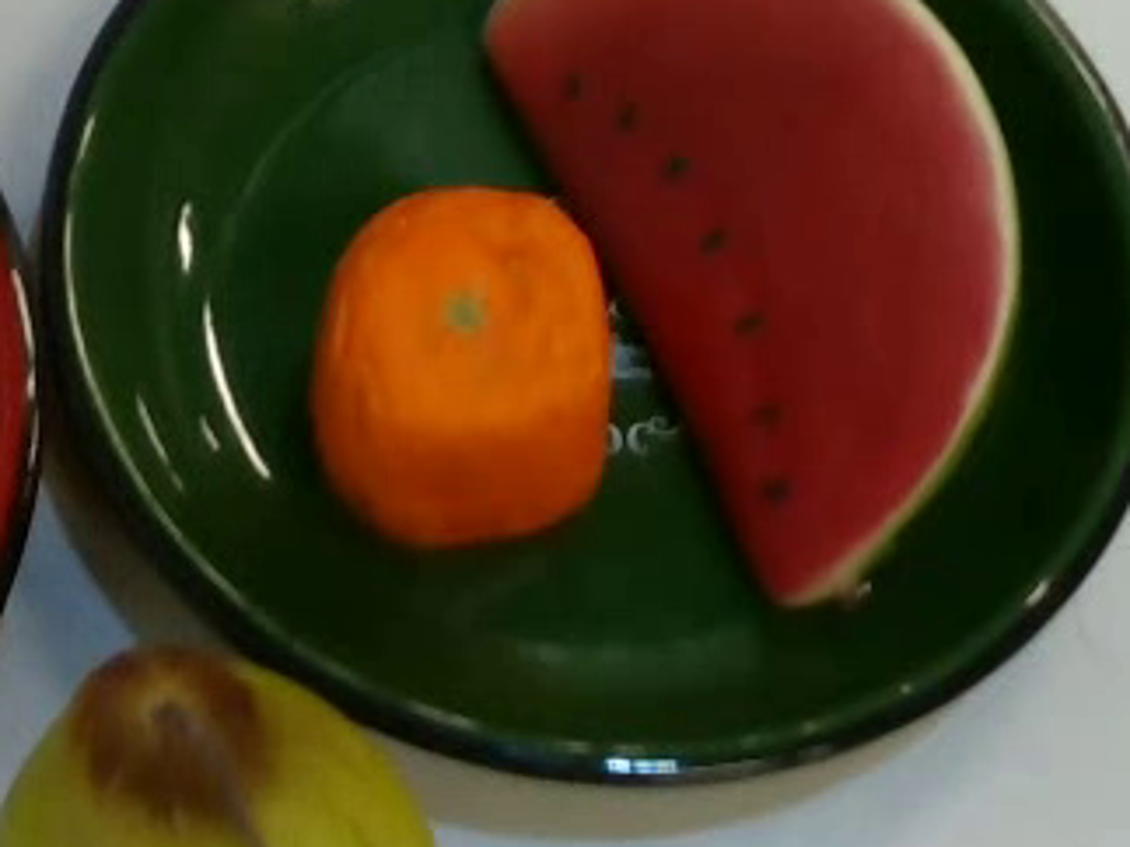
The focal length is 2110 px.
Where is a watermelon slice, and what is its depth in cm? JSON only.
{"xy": [764, 131], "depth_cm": 42.6}
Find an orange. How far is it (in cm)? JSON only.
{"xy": [460, 397], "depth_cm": 38.8}
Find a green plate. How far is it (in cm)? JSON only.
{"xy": [288, 78], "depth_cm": 45.9}
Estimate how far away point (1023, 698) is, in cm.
42.3
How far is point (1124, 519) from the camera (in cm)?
44.0
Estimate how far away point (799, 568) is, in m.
0.42
